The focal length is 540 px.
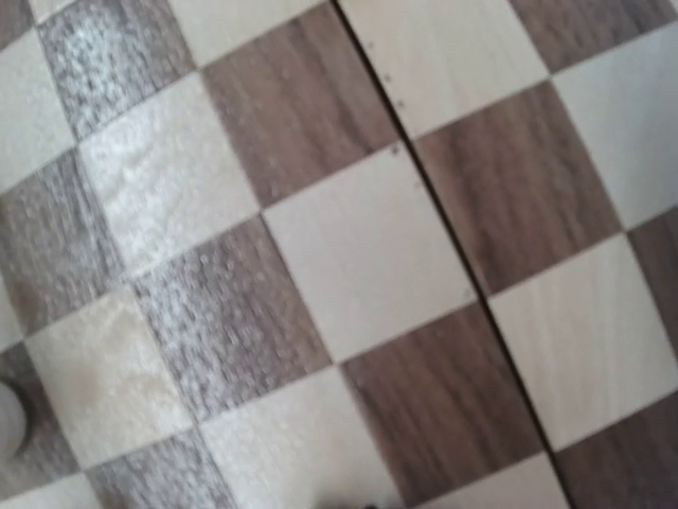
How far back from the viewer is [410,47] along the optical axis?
0.308 feet

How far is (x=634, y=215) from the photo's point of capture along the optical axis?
8.9cm

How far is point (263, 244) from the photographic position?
98mm

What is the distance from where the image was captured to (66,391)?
0.104m

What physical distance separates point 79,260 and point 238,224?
0.035m

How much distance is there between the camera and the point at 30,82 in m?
0.105

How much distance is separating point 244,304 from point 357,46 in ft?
0.170

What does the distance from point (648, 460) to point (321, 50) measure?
0.097 metres

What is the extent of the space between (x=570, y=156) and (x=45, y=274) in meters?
0.105

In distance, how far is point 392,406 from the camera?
94 mm

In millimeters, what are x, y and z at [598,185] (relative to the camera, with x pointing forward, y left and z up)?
(90, -47, 12)

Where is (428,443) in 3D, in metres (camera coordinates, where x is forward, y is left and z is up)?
(0.094, -0.017, -0.034)

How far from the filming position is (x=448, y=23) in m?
0.093

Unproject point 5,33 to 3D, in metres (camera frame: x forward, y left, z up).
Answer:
(0.106, 0.075, 0.050)

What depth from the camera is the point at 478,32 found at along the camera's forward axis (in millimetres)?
92

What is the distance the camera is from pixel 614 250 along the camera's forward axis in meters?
0.089

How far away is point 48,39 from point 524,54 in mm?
98
